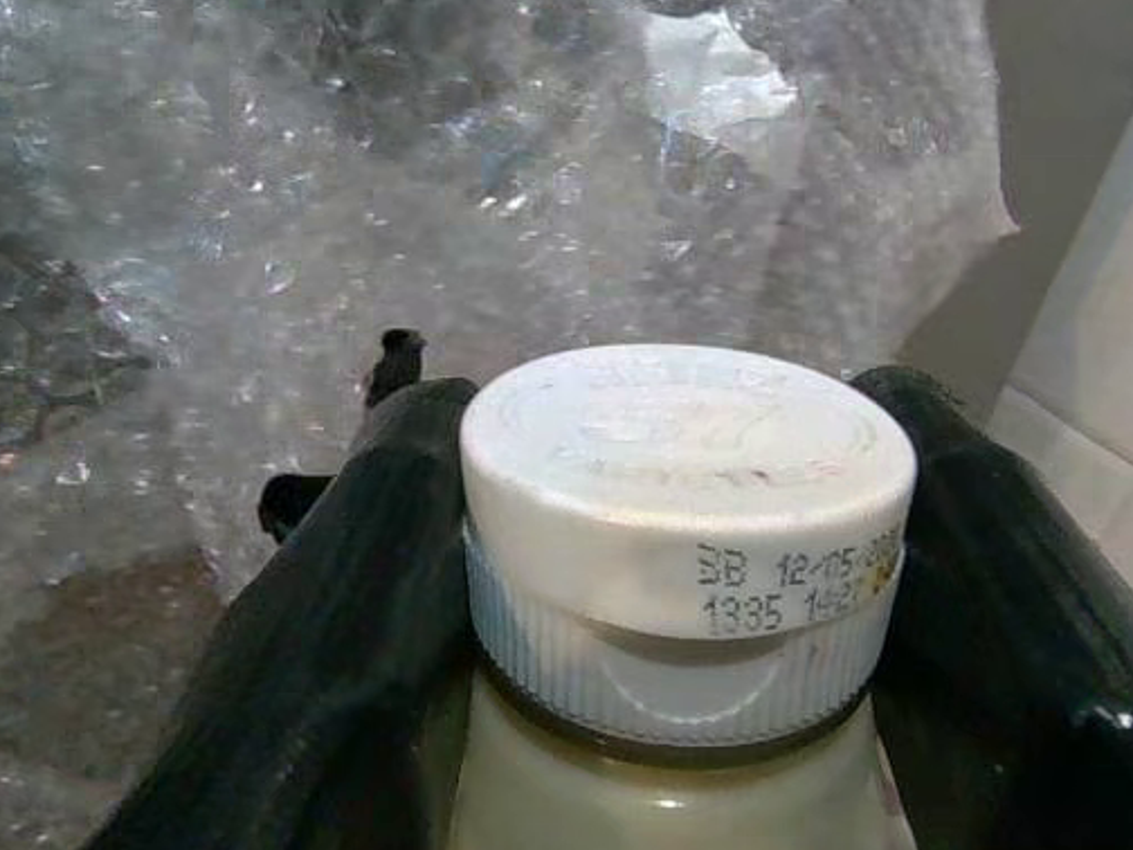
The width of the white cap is 3cm.
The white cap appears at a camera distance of 6cm.
